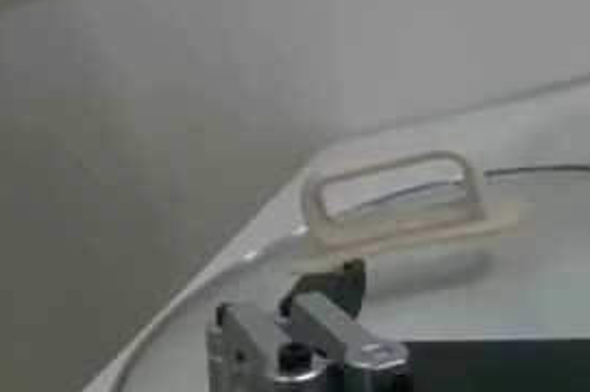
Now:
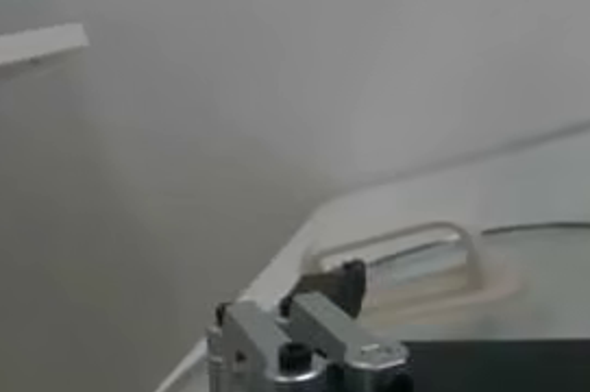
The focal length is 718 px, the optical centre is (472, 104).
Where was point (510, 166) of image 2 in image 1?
[510, 115]
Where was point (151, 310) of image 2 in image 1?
[149, 250]
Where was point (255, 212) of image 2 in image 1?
[254, 156]
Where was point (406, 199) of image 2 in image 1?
[405, 144]
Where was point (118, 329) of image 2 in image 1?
[116, 269]
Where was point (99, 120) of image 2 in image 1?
[98, 60]
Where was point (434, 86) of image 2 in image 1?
[435, 34]
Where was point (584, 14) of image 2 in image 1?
out of view
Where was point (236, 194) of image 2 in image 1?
[235, 138]
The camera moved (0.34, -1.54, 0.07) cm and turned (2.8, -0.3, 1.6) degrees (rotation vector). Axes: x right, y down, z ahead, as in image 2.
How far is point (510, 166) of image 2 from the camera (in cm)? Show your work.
In image 1: (510, 115)
Lens distortion: small
Without the rotation = (510, 115) rotated by (-2.8, 0.3, -1.6) degrees = (515, 149)
Disparity in y = 149 − 166 = -17 px
Pixels from centre = 149 − 104 = 45 px
Depth = (focal length × move down − pixels from centre × move ahead) / disparity = (718 × (-1.54) − 45 × 0.07) / (-17) = (-1105.72 − 3.15) / (-17) = -1108.87 / (-17) = 65.2 cm
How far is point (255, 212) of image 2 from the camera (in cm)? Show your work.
In image 1: (254, 156)
Lens distortion: small
Without the rotation = (254, 156) rotated by (-2.8, 0.3, -1.6) degrees = (259, 197)
Disparity in y = 197 − 212 = -15 px
Pixels from centre = 197 − 104 = 93 px
Depth = (focal length × move down − pixels from centre × move ahead) / disparity = (718 × (-1.54) − 93 × 0.07) / (-15) = (-1105.72 − 6.51) / (-15) = -1112.23 / (-15) = 74.1 cm
